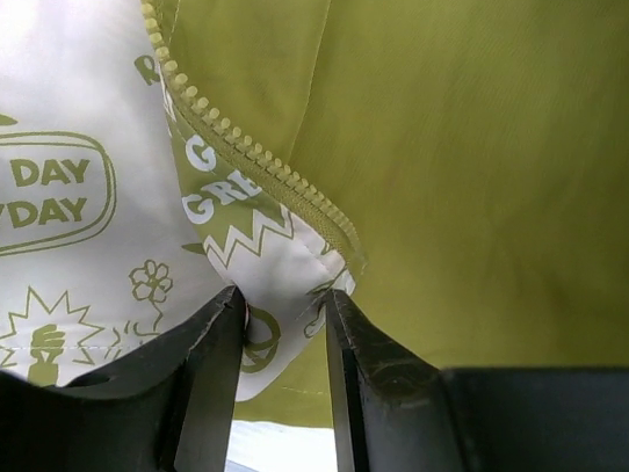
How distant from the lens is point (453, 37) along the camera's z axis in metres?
0.141

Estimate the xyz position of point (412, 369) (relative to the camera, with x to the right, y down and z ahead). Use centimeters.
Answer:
(1.8, 2.4, 8.1)

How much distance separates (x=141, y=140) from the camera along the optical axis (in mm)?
143

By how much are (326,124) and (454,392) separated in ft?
0.397

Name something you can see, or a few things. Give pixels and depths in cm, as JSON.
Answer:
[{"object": "zip teeth", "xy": [241, 140], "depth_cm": 12.8}]

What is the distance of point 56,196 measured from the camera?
0.140 metres

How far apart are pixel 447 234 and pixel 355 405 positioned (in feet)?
0.331

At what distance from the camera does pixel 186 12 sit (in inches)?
5.01

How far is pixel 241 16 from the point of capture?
133 millimetres

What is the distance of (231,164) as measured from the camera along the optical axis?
5.18 inches

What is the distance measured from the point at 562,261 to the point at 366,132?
91 mm

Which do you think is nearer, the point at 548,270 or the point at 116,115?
the point at 116,115

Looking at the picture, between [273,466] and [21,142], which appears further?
[273,466]

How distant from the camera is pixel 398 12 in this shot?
0.452ft

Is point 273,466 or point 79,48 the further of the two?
point 273,466

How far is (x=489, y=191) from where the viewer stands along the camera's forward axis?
0.161 m

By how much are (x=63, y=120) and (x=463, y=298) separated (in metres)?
0.151

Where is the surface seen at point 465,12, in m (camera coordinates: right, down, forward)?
(0.046, -0.067, 0.139)
